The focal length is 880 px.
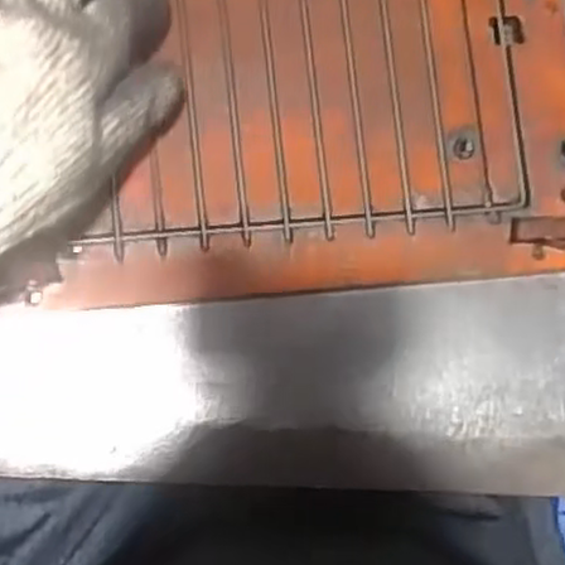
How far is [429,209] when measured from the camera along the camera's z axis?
43.7 cm

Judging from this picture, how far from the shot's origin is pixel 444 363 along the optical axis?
1.448 feet

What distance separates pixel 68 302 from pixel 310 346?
0.117 metres

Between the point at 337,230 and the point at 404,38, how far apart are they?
103 mm

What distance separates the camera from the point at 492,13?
1.506 feet

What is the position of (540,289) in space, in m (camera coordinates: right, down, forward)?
(0.129, 0.004, 0.452)

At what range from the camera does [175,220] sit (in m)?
0.415

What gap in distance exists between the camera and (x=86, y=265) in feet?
1.326

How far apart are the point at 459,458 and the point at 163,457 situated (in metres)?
0.147

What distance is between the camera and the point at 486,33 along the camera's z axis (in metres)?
0.457

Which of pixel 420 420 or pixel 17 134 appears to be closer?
pixel 17 134

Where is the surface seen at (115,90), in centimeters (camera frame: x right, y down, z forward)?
(-6.9, -7.9, 36.0)

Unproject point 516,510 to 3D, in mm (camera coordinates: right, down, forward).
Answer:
(154, 150, 585)

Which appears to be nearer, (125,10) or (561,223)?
(125,10)

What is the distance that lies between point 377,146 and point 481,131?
0.053m

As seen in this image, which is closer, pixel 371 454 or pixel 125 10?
pixel 125 10

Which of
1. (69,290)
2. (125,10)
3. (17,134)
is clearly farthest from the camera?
(69,290)

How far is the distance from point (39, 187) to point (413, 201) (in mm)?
189

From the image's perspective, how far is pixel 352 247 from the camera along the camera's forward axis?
430 mm

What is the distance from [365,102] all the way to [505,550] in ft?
0.925

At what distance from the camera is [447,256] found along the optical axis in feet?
1.434

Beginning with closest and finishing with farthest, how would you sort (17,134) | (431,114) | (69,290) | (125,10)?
(17,134) < (125,10) < (69,290) < (431,114)

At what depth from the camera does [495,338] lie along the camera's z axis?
447mm
